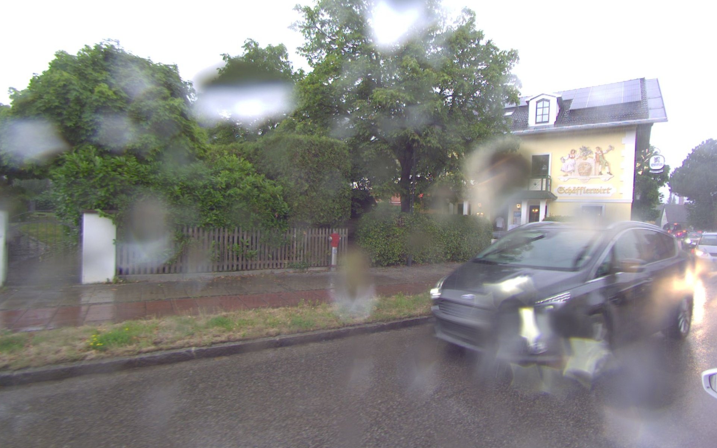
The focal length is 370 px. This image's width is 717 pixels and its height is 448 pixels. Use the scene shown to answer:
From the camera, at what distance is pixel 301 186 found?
9.19m

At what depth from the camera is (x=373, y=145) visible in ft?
34.2

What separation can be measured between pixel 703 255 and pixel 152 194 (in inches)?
814

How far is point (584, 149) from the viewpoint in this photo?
69.1 feet

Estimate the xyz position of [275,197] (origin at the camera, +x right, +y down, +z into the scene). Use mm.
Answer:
(-2010, -621, 8963)

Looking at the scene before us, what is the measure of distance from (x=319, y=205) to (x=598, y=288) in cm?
672

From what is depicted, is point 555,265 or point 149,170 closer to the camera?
point 555,265

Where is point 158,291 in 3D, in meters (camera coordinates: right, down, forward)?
(-4.08, 1.32, 7.55)

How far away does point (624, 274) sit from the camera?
4.40m

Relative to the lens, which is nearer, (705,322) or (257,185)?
(705,322)

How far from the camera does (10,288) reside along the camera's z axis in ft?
20.4

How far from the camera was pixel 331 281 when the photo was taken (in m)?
8.96

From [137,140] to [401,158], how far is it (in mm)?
8419

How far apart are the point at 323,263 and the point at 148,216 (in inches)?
171

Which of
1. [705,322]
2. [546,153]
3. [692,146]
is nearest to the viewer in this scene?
[705,322]

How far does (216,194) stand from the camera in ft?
26.6

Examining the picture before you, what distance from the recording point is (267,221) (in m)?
8.93

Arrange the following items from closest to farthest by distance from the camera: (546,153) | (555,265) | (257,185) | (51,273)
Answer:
(555,265) < (51,273) < (257,185) < (546,153)

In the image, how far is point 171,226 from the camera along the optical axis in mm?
7689

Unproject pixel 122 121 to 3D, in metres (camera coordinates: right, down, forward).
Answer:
(-4.45, -1.85, 7.02)

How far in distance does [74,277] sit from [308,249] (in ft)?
16.5

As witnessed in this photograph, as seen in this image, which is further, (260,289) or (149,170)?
(260,289)

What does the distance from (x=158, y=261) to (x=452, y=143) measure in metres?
7.82
